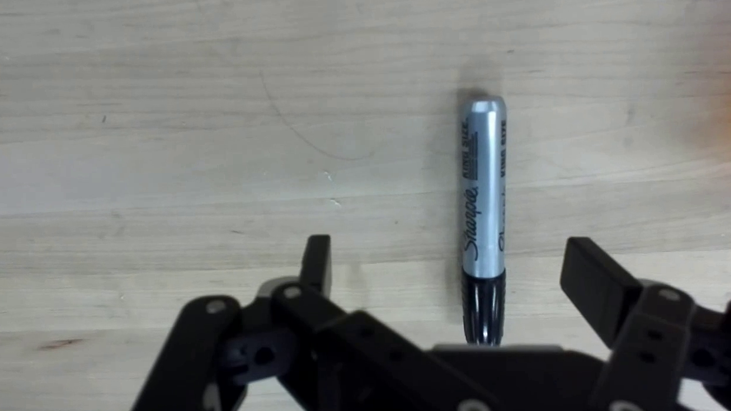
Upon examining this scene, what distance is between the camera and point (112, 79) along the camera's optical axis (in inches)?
8.56

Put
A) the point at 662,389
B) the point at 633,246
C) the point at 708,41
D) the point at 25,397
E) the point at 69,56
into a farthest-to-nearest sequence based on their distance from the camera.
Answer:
the point at 25,397 → the point at 633,246 → the point at 69,56 → the point at 708,41 → the point at 662,389

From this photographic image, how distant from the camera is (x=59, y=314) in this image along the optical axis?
27.9cm

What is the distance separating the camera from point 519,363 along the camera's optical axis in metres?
0.092

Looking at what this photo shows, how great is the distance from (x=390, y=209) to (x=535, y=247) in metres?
0.084

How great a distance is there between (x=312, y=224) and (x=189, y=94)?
0.092 meters

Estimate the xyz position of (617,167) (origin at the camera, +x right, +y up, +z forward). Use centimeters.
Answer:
(12.8, 1.9, 21.9)

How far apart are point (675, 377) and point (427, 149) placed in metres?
0.157

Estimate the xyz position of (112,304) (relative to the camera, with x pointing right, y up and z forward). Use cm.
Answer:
(-16.0, -6.2, 27.4)

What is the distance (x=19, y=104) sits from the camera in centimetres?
22.5

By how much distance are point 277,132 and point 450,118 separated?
0.289 ft

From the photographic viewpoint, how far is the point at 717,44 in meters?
0.194

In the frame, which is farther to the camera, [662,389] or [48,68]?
[48,68]

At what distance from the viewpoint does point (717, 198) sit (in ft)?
0.730

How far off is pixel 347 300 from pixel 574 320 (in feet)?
0.448

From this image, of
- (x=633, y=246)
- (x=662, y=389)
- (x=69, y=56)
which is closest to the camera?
(x=662, y=389)

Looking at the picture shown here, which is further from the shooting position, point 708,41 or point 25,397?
point 25,397

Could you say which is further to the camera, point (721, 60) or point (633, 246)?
point (633, 246)

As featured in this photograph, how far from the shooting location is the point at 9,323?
285mm

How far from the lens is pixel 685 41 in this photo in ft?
0.637

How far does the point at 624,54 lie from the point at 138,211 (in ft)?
0.862

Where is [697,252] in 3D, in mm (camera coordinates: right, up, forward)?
(181, -26, 235)

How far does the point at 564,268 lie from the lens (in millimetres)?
160
